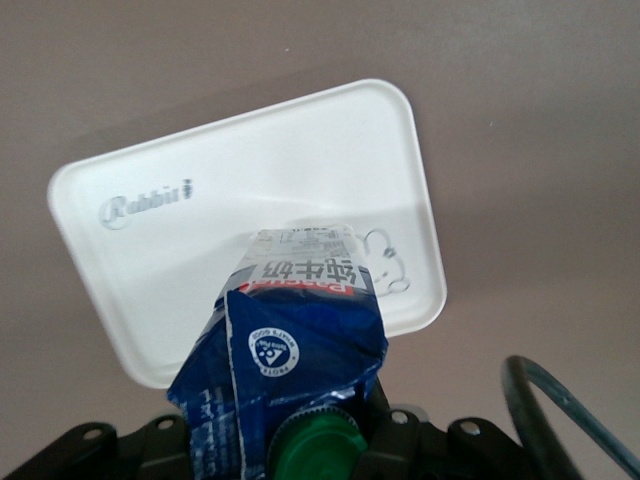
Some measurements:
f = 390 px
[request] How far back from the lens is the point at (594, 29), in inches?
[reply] About 11.6 in.
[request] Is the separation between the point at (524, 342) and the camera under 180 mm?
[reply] no
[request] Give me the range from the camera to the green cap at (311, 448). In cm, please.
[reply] Roughly 10.7 cm.
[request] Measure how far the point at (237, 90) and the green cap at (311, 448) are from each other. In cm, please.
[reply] About 27.5 cm apart.
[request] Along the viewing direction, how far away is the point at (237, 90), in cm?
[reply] Maybe 30.7 cm.
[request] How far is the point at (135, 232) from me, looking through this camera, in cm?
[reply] Looks like 33.4 cm.
